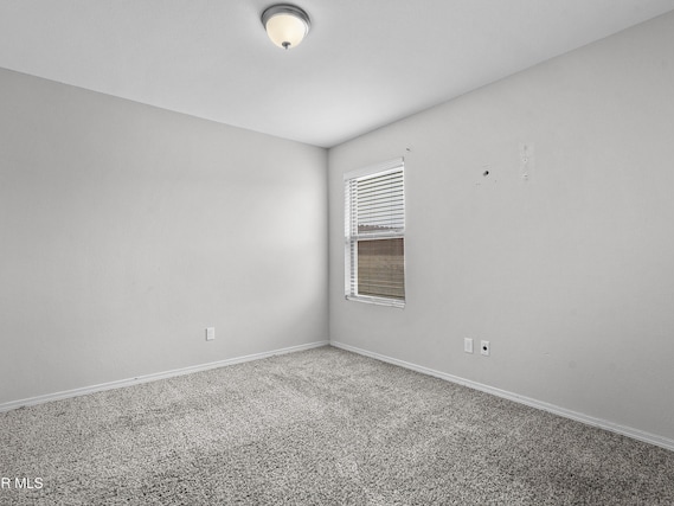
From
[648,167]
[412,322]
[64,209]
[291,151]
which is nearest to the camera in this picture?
[648,167]

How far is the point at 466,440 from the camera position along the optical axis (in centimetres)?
218

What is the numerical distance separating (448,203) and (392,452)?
2.12 metres

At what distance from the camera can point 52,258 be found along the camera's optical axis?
287cm

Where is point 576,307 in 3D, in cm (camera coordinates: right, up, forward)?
(164, -37, 245)

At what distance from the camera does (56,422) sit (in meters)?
2.47

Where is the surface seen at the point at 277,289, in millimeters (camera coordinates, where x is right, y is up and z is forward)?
(-681, -423, 4162)

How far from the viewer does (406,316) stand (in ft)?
12.0

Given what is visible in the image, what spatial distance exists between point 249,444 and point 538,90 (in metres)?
3.13

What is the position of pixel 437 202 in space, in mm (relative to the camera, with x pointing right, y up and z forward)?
(944, 478, 3367)

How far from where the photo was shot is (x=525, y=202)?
2.73 m

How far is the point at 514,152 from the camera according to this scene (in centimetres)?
279

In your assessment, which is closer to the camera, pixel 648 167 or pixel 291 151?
pixel 648 167

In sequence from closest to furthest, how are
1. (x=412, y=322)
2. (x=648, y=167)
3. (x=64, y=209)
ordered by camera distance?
(x=648, y=167) → (x=64, y=209) → (x=412, y=322)

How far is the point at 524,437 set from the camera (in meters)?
2.20

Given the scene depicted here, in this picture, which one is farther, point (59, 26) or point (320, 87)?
point (320, 87)

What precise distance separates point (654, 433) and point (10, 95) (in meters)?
4.91

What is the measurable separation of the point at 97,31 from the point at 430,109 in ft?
8.68

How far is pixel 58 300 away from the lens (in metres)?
2.89

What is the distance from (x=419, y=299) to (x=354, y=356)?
1086mm

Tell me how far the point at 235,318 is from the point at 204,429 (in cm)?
155

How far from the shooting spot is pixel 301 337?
14.3 ft

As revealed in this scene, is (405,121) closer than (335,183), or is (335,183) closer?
(405,121)
